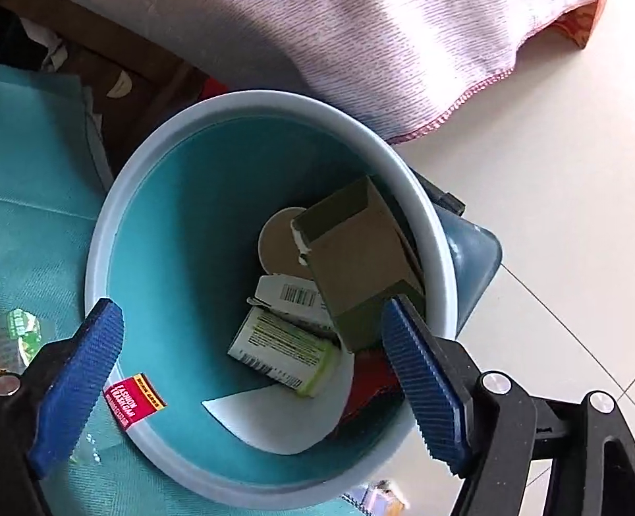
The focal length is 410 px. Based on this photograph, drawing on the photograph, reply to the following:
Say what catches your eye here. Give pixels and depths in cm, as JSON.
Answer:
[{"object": "green-labelled carton", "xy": [286, 350], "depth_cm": 33.4}, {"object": "brown cardboard box", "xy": [358, 261], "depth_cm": 25.3}]

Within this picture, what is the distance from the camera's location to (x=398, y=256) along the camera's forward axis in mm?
247

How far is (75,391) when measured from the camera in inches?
3.10

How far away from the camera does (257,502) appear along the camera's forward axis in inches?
7.44

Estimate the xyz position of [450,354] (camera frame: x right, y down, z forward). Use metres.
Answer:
(0.033, 0.024, 0.094)

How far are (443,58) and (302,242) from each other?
0.142 m

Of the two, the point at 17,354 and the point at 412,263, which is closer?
the point at 17,354

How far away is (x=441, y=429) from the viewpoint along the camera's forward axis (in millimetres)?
80

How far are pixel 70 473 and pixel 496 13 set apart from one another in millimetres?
367

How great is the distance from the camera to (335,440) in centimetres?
22.3

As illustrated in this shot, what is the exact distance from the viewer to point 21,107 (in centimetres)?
37.2

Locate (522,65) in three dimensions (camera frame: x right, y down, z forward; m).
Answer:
(0.337, -0.283, 0.531)

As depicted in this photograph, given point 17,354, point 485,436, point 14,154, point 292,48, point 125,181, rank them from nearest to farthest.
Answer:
1. point 485,436
2. point 17,354
3. point 292,48
4. point 125,181
5. point 14,154

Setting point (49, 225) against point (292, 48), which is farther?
point (49, 225)

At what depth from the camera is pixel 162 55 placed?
0.542 metres

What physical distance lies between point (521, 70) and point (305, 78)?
508mm

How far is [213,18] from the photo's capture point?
0.657ft
